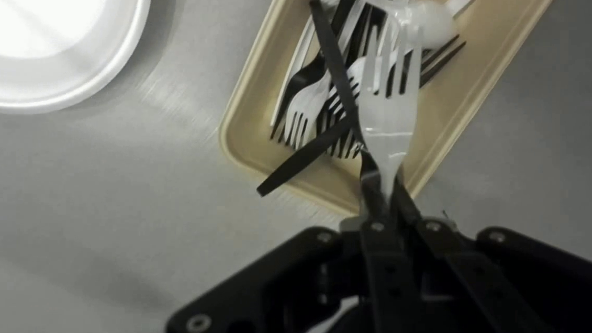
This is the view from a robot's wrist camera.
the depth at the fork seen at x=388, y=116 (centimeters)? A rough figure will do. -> ~18 centimeters
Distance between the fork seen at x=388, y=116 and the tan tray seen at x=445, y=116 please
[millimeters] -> ~105 millimeters
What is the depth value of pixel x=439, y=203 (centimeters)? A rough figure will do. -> ~34 centimeters
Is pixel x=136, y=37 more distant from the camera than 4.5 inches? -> Yep
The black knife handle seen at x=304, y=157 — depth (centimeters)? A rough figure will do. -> ~25 centimeters
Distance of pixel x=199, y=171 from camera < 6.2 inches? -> Nope
